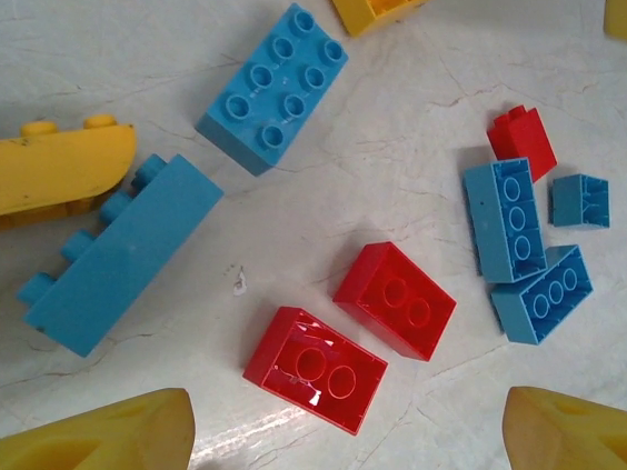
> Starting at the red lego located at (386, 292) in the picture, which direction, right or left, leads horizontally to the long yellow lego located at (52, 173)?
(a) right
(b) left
(b)
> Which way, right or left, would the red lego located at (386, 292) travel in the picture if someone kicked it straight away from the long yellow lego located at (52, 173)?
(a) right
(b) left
(a)
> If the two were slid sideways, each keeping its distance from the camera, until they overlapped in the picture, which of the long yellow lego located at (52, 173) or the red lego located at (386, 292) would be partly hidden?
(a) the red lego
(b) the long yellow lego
(a)
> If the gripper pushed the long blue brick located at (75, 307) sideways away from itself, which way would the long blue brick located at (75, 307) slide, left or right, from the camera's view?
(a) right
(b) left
(b)
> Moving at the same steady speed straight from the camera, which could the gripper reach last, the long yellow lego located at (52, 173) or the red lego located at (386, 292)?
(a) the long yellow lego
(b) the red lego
(b)
